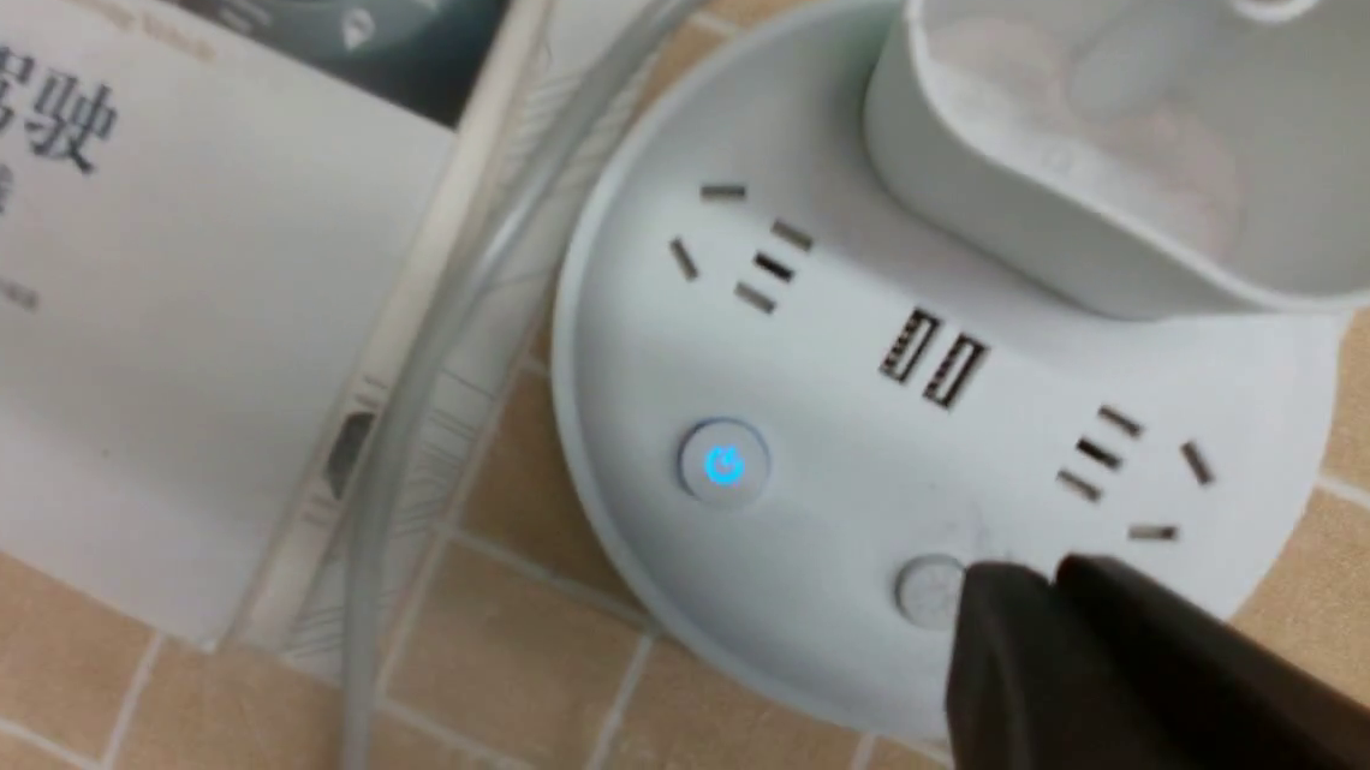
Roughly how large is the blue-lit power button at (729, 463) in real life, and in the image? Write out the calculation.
Physical size ≈ 1.7 cm
Endpoints: (680, 463), (769, 463)
Apparent size = 769 − 680 = 89 px
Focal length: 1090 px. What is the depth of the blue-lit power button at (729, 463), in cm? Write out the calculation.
Distance = focal length × physical size ÷ apparent size = 1090 × 1.7 ÷ 89 = 20.8 cm
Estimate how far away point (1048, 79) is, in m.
0.199
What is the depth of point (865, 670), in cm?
21.2
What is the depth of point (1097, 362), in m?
0.209
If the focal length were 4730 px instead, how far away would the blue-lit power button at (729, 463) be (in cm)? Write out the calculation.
Distance = focal length × physical size ÷ apparent size = 4730 × 1.7 ÷ 89 = 90.3 cm
